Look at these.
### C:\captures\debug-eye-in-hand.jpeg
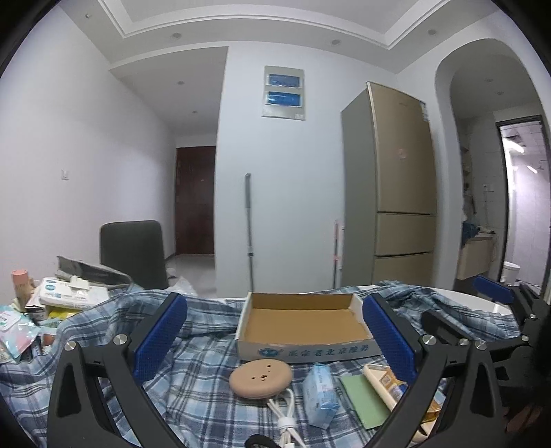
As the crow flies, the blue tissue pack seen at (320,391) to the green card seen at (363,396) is 2.7 in.
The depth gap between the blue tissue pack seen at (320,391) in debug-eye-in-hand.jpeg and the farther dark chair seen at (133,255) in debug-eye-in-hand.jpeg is 26.7 in.
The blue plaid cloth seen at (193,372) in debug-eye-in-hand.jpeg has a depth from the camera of 9.2 in.
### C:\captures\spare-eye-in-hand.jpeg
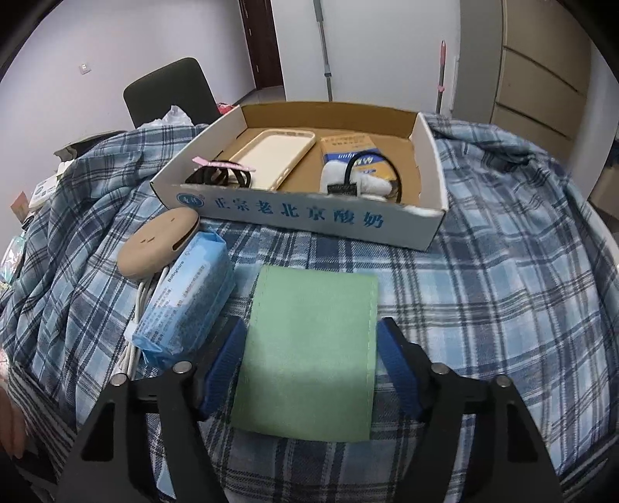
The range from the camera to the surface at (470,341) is 4.4 in.
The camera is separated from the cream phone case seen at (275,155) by 9.2 in.
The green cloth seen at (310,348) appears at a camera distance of 4.4 in.
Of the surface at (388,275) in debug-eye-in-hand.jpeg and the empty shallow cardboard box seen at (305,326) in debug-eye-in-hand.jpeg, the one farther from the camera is the surface at (388,275) in debug-eye-in-hand.jpeg.
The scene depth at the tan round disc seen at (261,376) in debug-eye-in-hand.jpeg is 8.5 in.
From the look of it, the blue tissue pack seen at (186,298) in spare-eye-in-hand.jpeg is 4.1 in from the camera.
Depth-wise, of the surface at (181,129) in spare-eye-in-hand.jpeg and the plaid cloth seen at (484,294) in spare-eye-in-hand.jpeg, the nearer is the plaid cloth seen at (484,294) in spare-eye-in-hand.jpeg.
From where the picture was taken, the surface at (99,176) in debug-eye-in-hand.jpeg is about 57.5 in away.
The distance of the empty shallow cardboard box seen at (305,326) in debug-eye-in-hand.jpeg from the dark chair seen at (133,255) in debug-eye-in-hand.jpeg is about 34.7 in.
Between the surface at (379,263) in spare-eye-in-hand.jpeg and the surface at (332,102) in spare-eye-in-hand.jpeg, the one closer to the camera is the surface at (379,263) in spare-eye-in-hand.jpeg.
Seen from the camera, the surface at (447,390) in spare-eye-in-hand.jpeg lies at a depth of 2.3 in.
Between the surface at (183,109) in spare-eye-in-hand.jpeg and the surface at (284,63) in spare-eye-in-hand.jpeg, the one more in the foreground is the surface at (183,109) in spare-eye-in-hand.jpeg.
